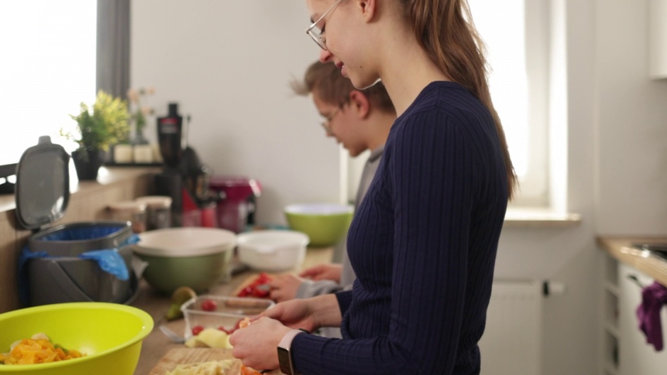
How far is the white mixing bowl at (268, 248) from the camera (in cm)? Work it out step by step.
Endpoints: (237, 250), (306, 250)
Real span ~ 22.3 cm
Apparent span = 306 - 237 = 69 px
Focal length ~ 640 px
Depth = focal length * real span / apparent span = 640 * 22.3 / 69 = 206.8 cm
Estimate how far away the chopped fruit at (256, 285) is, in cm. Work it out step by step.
Endpoints: (236, 294), (269, 293)
Real span ~ 8.9 cm
Apparent span = sqrt((269 - 236)**2 + (294 - 293)**2) = 33 px
Depth = focal length * real span / apparent span = 640 * 8.9 / 33 = 172.6 cm
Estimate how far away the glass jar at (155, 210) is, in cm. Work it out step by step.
Endpoints: (135, 200), (172, 200)
Real span ~ 12.5 cm
Apparent span = 172 - 135 = 37 px
Depth = focal length * real span / apparent span = 640 * 12.5 / 37 = 216.2 cm
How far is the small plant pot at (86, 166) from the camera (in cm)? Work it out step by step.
Endpoints: (71, 155), (105, 155)
Real span ~ 11.1 cm
Apparent span = 105 - 71 = 34 px
Depth = focal length * real span / apparent span = 640 * 11.1 / 34 = 208.9 cm
